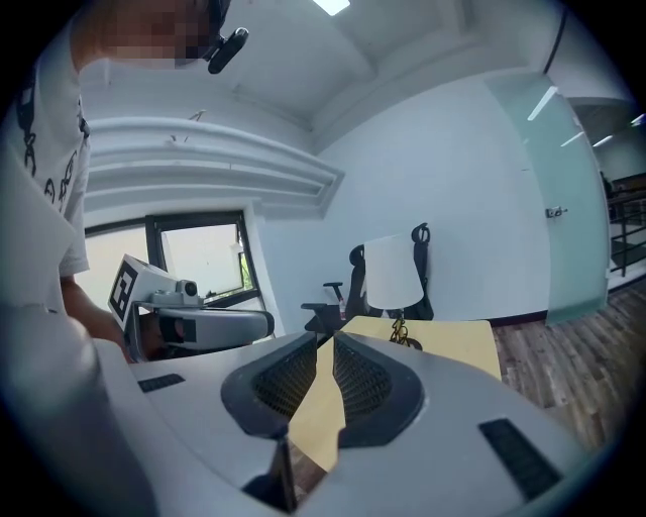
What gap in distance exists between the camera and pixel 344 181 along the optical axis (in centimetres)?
176.2

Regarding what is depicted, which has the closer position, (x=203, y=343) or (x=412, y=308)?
(x=203, y=343)

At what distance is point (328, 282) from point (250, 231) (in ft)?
3.63

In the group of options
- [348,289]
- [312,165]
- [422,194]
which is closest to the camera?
[422,194]

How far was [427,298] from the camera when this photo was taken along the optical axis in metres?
1.13

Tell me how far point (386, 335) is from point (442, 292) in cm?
114.3

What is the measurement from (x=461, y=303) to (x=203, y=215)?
8.595 ft

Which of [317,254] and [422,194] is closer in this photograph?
[422,194]

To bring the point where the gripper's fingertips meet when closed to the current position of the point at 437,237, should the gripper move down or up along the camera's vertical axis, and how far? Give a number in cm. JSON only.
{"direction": "up", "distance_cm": 25.0}

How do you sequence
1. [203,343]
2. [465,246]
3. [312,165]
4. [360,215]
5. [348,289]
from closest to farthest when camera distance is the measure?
[203,343], [465,246], [312,165], [360,215], [348,289]

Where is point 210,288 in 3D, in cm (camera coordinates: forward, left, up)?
(142.0, 122.5, -31.5)

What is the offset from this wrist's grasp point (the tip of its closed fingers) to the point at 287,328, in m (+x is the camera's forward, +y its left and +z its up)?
(1.298, 0.353, -0.629)

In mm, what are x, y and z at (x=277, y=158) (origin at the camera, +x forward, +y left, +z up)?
(1241, 435, 941)

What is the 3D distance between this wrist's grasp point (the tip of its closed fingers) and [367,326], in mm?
642

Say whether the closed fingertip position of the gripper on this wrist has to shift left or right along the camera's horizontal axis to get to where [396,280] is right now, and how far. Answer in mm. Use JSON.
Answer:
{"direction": "right", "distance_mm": 180}

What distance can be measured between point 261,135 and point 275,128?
296 mm

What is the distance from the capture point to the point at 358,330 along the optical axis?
0.65 metres

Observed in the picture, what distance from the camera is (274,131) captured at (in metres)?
1.57

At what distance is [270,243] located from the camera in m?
1.44

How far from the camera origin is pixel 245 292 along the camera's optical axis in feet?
4.79

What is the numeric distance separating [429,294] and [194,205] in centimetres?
236.2

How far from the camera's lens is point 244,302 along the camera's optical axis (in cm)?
144.8

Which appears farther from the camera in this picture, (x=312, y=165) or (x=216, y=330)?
(x=312, y=165)

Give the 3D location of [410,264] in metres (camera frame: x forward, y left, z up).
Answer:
(0.351, -0.214, -0.012)

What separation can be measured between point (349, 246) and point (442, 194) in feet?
3.77

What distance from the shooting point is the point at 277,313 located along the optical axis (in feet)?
4.62

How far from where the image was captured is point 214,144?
82.9 centimetres
